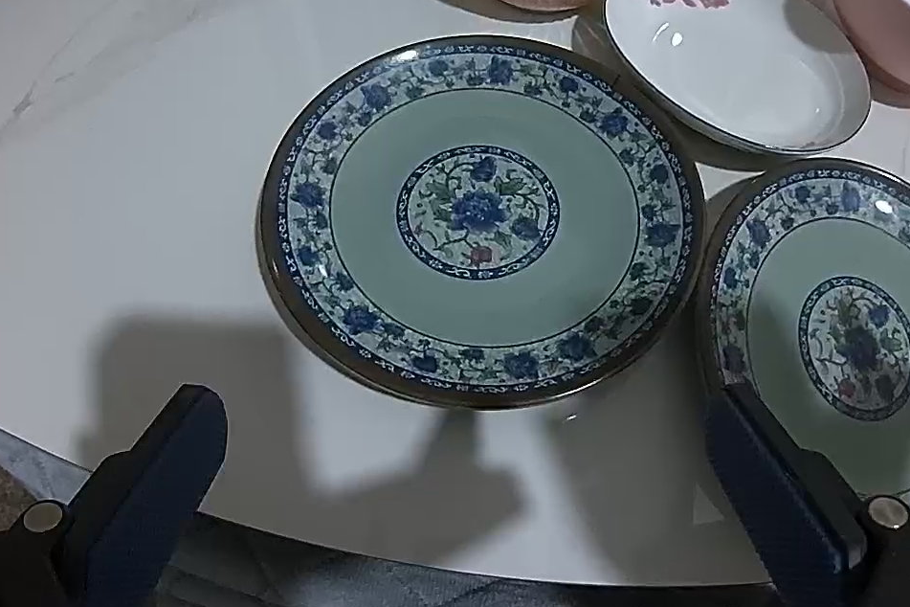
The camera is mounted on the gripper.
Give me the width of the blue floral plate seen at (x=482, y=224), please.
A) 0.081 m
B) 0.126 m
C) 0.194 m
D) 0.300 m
C)
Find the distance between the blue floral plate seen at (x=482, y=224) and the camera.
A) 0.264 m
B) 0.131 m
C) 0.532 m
A)
